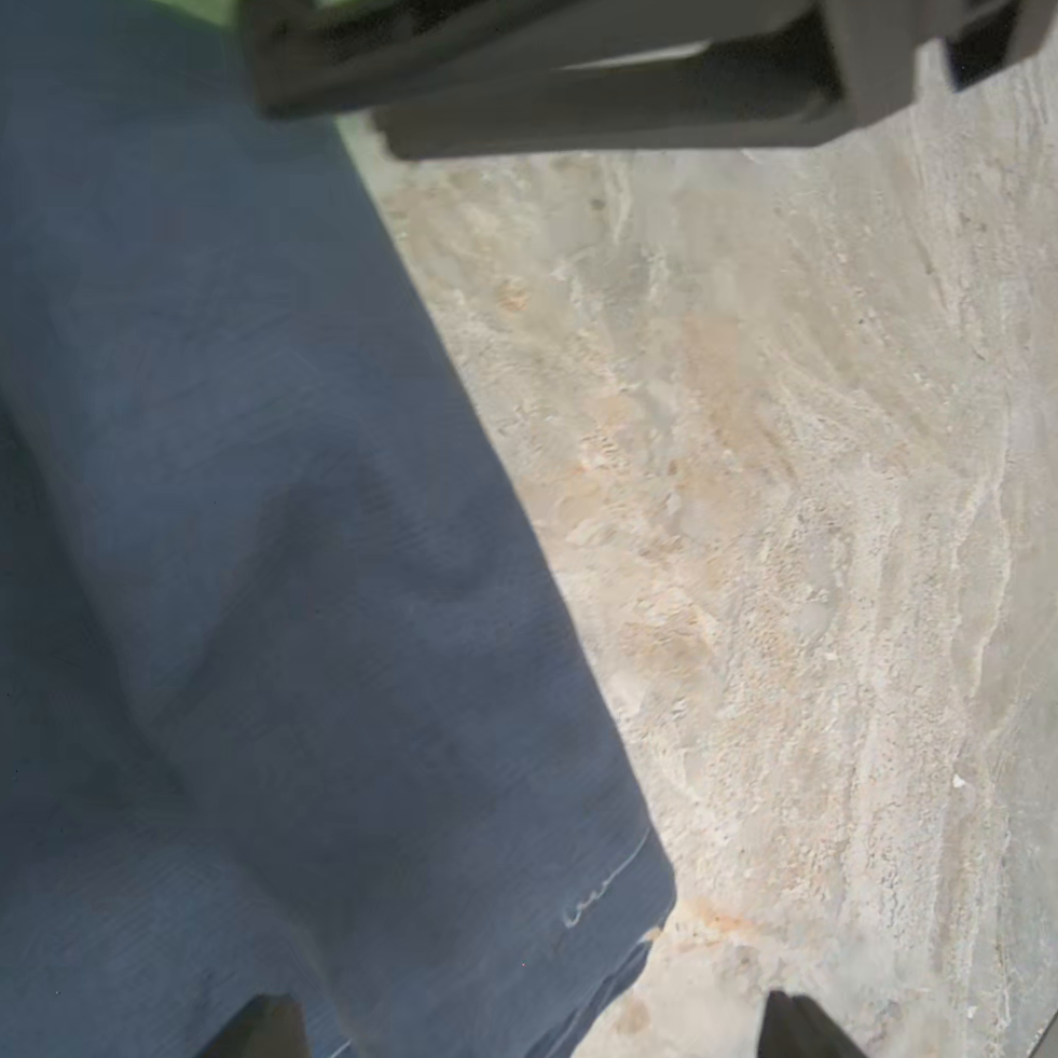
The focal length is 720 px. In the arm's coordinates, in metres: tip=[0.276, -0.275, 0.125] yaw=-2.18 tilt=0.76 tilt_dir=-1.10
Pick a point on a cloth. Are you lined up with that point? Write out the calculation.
Cloth: at (65, 701)
Spot straight below the gripper: (380, 872)
Offset right in the picture ≈ -0.075 m
Offset up in the picture ≈ 0.041 m
Picture right, in the arm's axes = (cos(yaw), sin(yaw)) = (cos(-2.18), sin(-2.18)) = (-0.572, -0.820)
Picture up, in the arm's axes = (-sin(yaw), cos(yaw)) = (0.820, -0.572)
Move = offset right × picture right + offset up × picture up = -0.075 × (-0.572, -0.820) + 0.041 × (0.820, -0.572) = (0.077, 0.038) m
Target = tip + move = (0.276, -0.275) + (0.077, 0.038) = (0.353, -0.237) m
Length of the move = √(0.077² + 0.038²) = 0.086 m
Lined up (within 0.02 m)? 0.086 ≥ 0.02, so no
